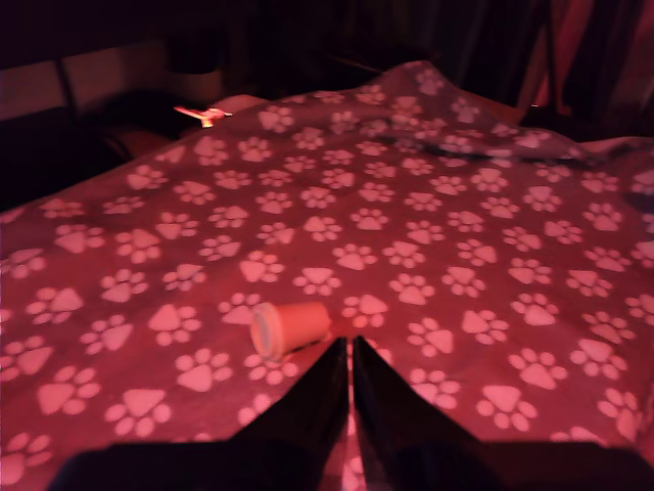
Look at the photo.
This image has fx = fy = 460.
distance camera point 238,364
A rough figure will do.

The camera is 0.29 m from point 238,364.

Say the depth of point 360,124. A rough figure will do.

I'd say 0.51 m.

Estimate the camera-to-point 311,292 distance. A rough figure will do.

Point 311,292 sits about 0.34 m away.

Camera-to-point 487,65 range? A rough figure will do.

Roughly 1.06 m from the viewpoint.

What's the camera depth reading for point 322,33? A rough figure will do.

Its depth is about 0.57 m.

